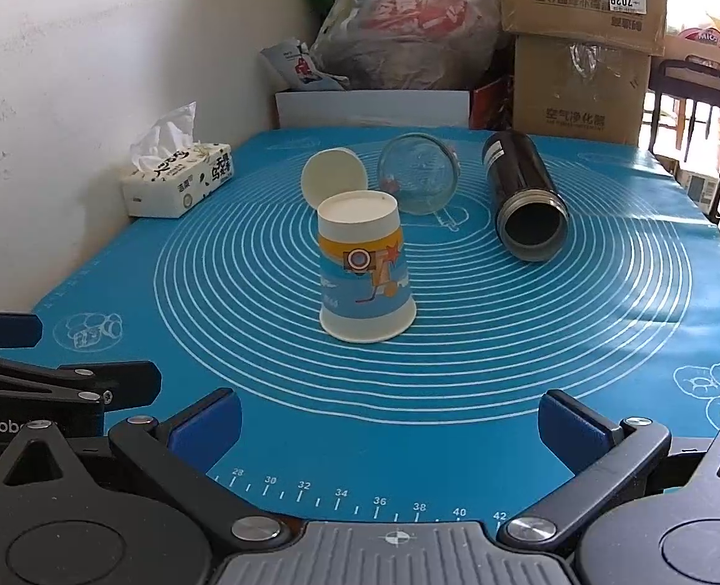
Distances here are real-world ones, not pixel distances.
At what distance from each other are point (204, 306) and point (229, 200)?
0.218 metres

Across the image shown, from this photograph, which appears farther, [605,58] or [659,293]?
[605,58]

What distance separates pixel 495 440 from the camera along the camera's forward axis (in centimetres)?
23.8

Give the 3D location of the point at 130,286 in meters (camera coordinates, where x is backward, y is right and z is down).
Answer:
(-0.400, -0.215, -0.005)

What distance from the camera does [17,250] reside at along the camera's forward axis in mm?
377

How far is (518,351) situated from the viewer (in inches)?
11.57

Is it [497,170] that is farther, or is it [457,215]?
[457,215]

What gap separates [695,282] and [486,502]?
0.939ft

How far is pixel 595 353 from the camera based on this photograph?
0.924 ft

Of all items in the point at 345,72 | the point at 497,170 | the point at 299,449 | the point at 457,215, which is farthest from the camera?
the point at 345,72

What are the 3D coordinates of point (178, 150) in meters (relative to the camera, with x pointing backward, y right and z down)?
(-0.545, -0.234, -0.178)

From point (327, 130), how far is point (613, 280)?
0.584 metres

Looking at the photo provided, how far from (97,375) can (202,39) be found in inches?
25.01

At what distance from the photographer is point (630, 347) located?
0.281 metres

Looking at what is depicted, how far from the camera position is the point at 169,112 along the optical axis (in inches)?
22.78

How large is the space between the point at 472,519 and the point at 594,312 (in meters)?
0.193

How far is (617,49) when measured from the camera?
0.616 m

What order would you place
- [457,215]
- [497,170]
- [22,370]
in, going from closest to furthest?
[22,370]
[497,170]
[457,215]

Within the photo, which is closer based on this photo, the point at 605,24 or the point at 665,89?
the point at 605,24

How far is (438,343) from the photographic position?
309 millimetres

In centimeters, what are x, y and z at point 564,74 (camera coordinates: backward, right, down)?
(-67.8, 34.2, -37.4)

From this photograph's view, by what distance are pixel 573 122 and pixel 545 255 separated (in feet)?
1.606

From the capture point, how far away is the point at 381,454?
0.239m
